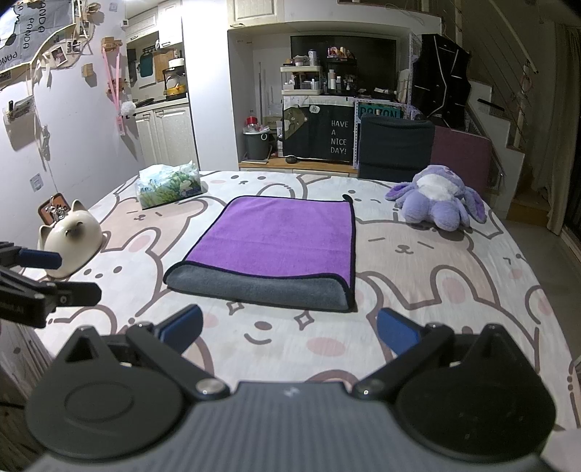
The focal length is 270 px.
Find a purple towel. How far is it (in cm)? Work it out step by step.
Location: (265, 243)
Opposite edges: (189, 252), (354, 253)
Size in pixels = sqrt((354 - 189)^2 + (253 - 252)^2) = 165 px
Actual size: about 30.2 cm
Depth = focal length * actual size / size in pixels = 270 * 30.2 / 165 = 49.4 cm
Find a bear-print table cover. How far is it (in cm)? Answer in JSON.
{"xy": [467, 279], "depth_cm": 40.1}
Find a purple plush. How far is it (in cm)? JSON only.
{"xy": [432, 197], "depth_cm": 51.1}
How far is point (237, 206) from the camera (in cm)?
61.6
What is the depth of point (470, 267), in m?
0.423
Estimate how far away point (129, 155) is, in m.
1.165
